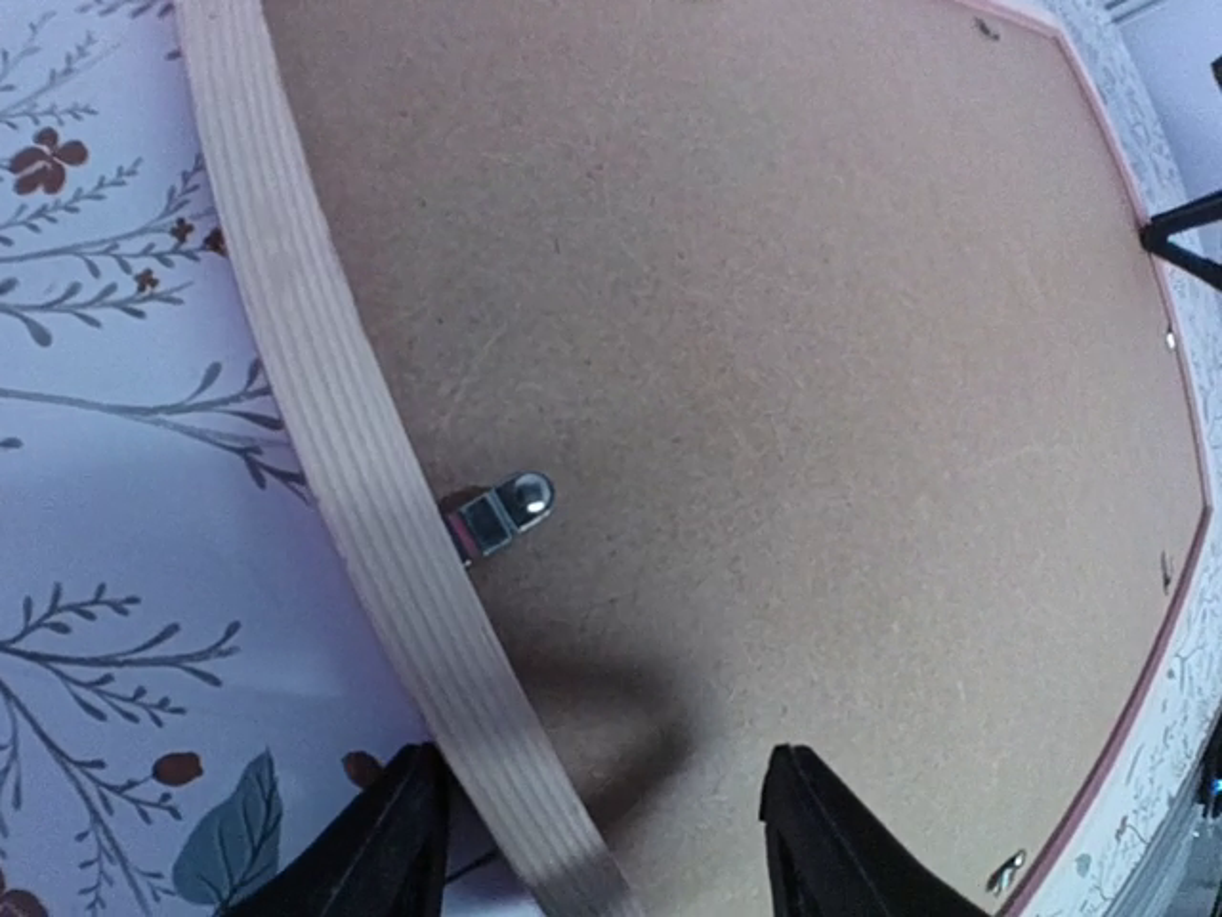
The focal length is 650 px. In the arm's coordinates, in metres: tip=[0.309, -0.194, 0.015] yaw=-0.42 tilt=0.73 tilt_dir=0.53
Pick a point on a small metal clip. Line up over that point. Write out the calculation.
Small metal clip: pixel (503, 511)
Spot straight below the gripper: (573, 755)
Offset right in the image: about -0.012 m
Offset up in the image: about 0.043 m
Image right, in the arm's axes = (cos(yaw), sin(yaw)) = (cos(-0.42), sin(-0.42)) = (0.913, -0.408)
Image up, in the arm's axes = (-sin(yaw), cos(yaw)) = (0.408, 0.913)
Move = offset right * image right + offset up * image up = -0.012 * (0.913, -0.408) + 0.043 * (0.408, 0.913) = (0.007, 0.044) m
New position = tip + move = (0.309, -0.194) + (0.007, 0.044) = (0.316, -0.150) m
Length of the move = sqrt(0.007^2 + 0.044^2) = 0.045 m
Lined up already (within 0.02 m)? 0.045 >= 0.02, so no
